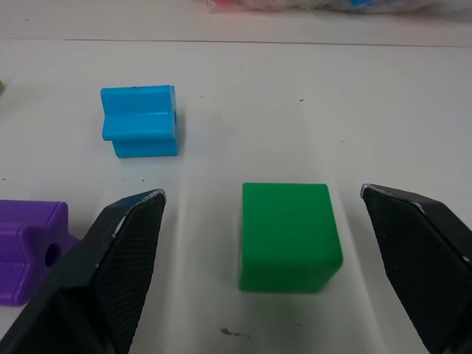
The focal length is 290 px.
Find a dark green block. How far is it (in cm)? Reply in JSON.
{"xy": [289, 236], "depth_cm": 8.5}
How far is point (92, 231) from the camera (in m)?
0.067
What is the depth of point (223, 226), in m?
0.117
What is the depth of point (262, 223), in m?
0.087
